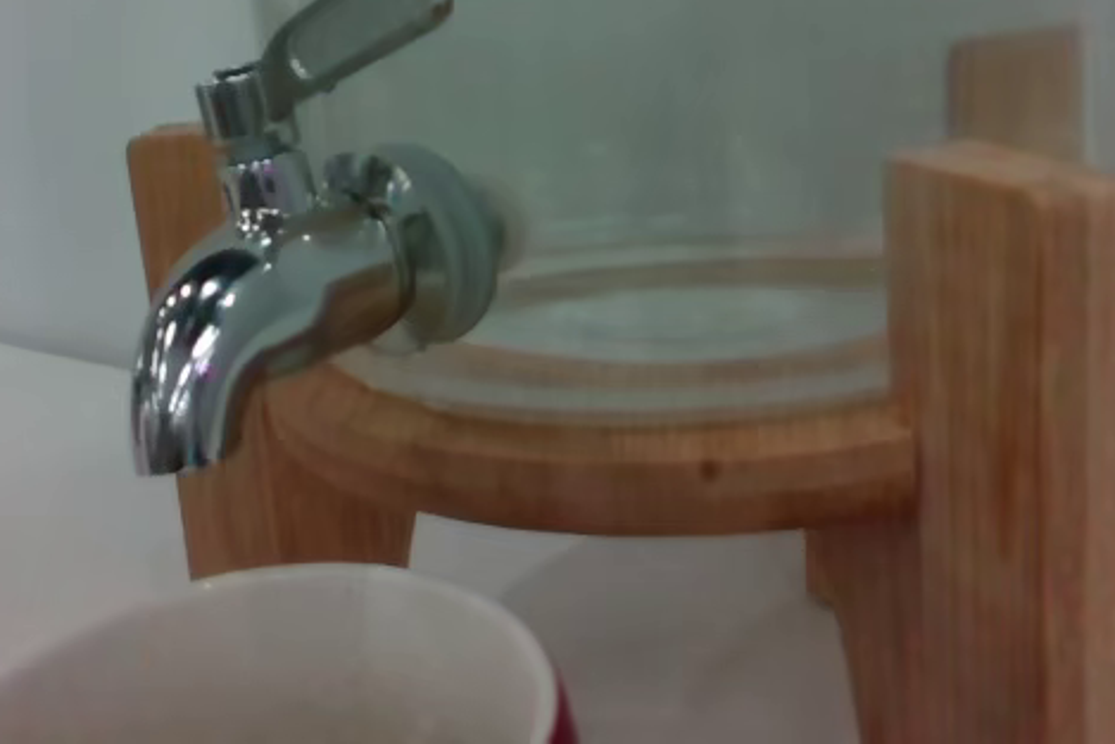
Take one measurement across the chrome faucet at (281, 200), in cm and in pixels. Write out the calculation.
Real size: about 4.4 cm
Endpoints: (217, 74), (355, 342)
Apparent size = sqrt((355 - 217)^2 + (342 - 74)^2) = 301 px
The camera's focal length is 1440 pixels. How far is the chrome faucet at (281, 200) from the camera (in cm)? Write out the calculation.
Distance from the camera = focal length * real size / apparent size = 1440 * 4.4 / 301 = 21.0 cm
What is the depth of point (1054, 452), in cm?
18.5
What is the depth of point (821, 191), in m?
0.221
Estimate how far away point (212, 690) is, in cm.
19.6
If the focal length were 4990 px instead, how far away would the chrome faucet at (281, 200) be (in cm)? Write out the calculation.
Distance from the camera = focal length * real size / apparent size = 4990 * 4.4 / 301 = 72.9 cm
